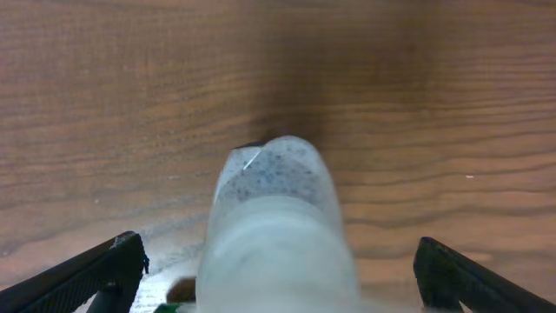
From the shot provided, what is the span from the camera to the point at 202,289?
0.08 meters

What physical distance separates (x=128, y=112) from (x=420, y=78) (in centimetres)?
20.2

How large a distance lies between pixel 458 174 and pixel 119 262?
0.677 feet

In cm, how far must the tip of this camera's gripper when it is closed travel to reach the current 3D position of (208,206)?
10.6

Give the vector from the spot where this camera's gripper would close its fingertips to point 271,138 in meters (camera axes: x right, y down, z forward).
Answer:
(-0.002, -0.046, 0.097)

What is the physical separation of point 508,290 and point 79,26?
0.25m

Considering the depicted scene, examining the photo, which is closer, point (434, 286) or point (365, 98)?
point (434, 286)

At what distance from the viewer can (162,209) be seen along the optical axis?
190 mm

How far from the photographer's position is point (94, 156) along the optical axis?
0.19m

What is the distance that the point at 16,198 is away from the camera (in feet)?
0.62

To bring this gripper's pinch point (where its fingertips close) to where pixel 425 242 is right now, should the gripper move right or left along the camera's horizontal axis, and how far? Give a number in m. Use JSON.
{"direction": "right", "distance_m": 0.048}

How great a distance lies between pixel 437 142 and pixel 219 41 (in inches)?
6.49

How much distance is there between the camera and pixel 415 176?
193 millimetres

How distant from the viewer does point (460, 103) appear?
7.64 inches

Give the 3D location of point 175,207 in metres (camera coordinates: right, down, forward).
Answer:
(-0.067, 0.035, 0.190)

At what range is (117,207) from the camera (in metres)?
0.19

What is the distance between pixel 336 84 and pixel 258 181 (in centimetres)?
12.7

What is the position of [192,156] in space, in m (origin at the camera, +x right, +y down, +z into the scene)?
(-0.056, 0.001, 0.190)

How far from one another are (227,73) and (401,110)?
12.2cm

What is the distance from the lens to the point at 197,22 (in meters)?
0.19

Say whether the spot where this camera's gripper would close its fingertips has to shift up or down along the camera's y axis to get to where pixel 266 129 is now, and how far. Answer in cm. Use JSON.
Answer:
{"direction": "up", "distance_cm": 5.2}

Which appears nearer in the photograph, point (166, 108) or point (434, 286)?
point (434, 286)

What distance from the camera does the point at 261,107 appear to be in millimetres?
191

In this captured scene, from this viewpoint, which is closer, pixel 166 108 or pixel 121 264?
pixel 121 264

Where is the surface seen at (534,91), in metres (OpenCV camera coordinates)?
(0.181, -0.044, 0.195)
